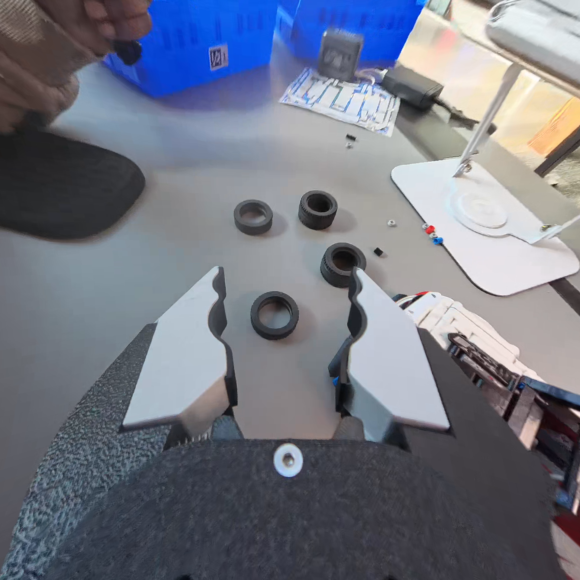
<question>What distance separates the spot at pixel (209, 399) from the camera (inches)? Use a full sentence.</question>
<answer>The spot at pixel (209, 399) sits 2.6 in from the camera.</answer>
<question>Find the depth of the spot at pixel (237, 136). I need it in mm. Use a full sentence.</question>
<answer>Along the camera's viewing axis, the spot at pixel (237, 136) is 356 mm out.</answer>
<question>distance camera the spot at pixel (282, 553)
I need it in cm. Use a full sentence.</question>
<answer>The range from the camera to the spot at pixel (282, 553) is 3.9 cm.</answer>
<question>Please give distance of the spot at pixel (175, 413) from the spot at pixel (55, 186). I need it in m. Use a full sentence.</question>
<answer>distance from the spot at pixel (175, 413) to the spot at pixel (55, 186) is roughly 0.310 m</answer>
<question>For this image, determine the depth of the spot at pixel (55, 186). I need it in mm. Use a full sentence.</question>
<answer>In camera coordinates, the spot at pixel (55, 186) has a depth of 246 mm.</answer>
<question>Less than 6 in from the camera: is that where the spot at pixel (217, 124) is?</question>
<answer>no</answer>
